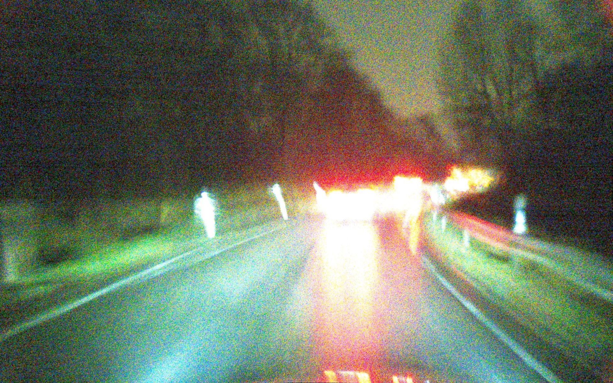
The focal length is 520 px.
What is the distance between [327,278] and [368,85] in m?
47.8

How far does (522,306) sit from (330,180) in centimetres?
3964

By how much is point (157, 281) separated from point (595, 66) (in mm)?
15366

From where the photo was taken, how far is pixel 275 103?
42007mm

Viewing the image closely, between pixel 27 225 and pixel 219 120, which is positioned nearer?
pixel 27 225

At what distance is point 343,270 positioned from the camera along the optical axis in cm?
881

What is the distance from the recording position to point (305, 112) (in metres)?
40.6

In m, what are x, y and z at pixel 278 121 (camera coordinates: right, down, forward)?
(-2.68, -5.21, 41.95)

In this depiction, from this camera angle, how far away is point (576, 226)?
12.4 m

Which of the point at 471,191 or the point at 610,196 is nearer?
the point at 610,196

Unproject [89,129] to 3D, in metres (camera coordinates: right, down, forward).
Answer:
(-7.54, -1.93, 17.52)

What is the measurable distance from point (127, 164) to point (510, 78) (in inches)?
1345

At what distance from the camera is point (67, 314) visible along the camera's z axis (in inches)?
228

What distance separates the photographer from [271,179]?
34.8 metres

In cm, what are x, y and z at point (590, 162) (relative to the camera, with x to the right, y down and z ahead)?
(768, -68, 1420)

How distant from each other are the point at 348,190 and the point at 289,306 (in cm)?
1219

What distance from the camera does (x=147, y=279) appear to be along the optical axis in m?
7.91

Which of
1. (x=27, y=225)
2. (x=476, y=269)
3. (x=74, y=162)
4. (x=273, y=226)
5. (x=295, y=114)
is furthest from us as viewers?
(x=295, y=114)

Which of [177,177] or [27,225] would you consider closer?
[27,225]

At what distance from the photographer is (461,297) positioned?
23.0 ft

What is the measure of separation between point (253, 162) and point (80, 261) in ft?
77.9

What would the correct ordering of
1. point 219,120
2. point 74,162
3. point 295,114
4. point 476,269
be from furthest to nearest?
point 295,114 > point 219,120 > point 74,162 > point 476,269

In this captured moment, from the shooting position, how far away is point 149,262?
9.42m
